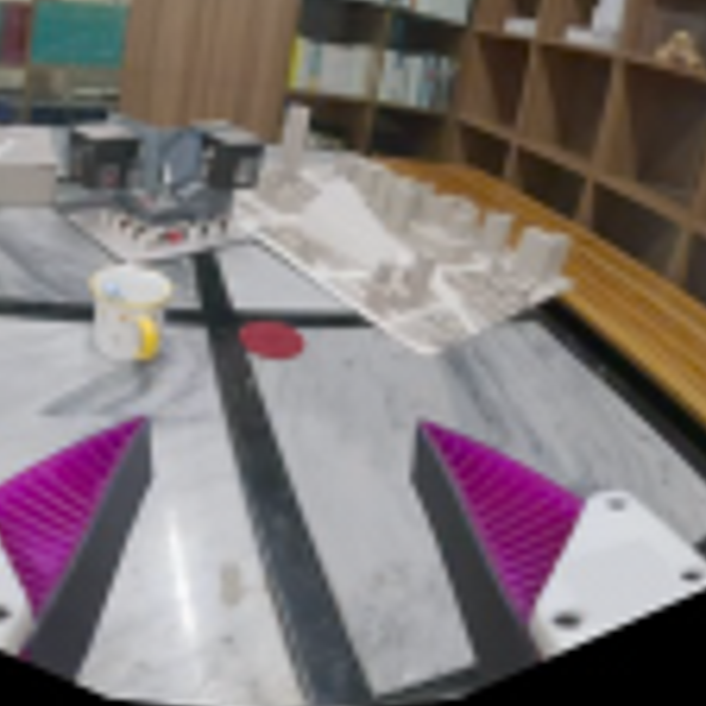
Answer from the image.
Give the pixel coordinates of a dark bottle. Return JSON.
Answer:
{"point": null}
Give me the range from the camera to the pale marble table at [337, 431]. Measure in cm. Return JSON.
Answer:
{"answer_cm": 62.8}
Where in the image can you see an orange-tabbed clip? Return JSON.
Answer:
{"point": null}
